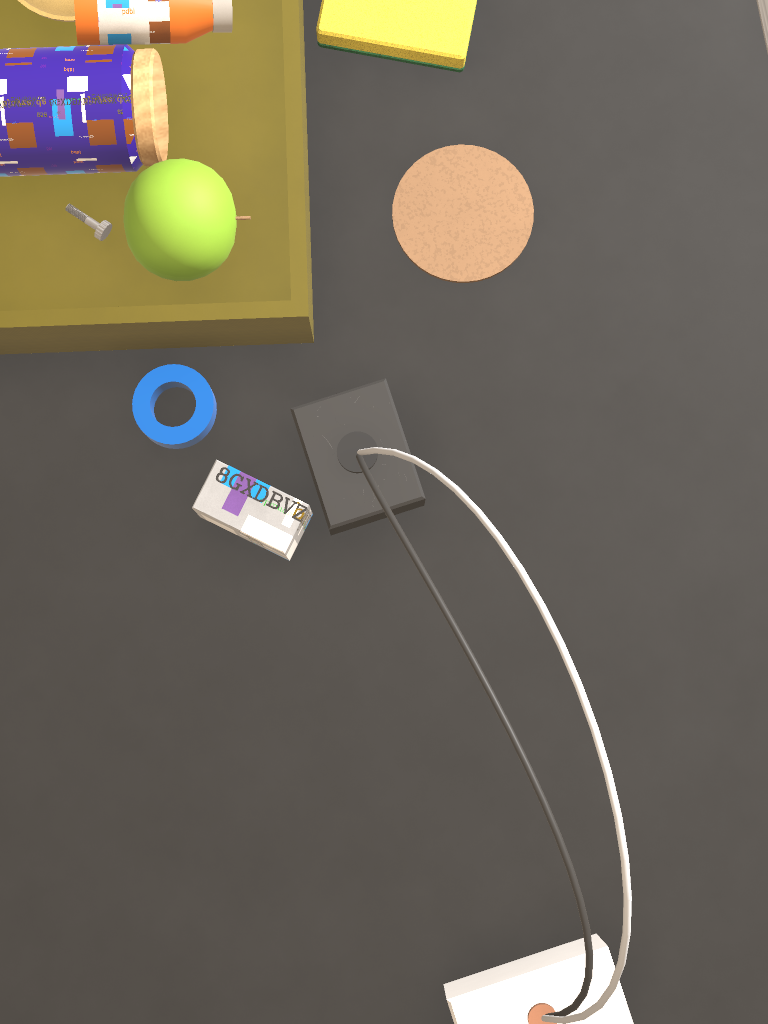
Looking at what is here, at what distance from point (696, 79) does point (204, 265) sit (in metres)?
0.384

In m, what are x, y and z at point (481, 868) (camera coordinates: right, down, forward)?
(0.066, 0.242, 1.061)

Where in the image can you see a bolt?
[97,226]

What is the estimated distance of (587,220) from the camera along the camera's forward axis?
1.118m

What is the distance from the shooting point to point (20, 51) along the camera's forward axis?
105.7 centimetres

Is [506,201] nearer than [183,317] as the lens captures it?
No

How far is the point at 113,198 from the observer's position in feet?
3.668

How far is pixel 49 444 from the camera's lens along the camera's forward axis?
1.099 metres

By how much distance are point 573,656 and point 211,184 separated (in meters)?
0.404

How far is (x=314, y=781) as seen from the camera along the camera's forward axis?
3.507 feet

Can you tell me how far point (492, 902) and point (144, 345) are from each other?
0.453 m

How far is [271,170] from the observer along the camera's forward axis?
1120 mm

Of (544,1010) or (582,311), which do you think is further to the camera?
(582,311)

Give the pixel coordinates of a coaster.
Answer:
(462, 213)

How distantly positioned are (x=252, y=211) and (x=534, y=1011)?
0.577 m

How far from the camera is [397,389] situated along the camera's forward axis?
3.619 ft

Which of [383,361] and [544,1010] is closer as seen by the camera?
[544,1010]

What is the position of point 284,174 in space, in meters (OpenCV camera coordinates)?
(-0.071, -0.242, 1.120)

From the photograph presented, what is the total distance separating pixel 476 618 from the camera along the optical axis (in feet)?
3.552
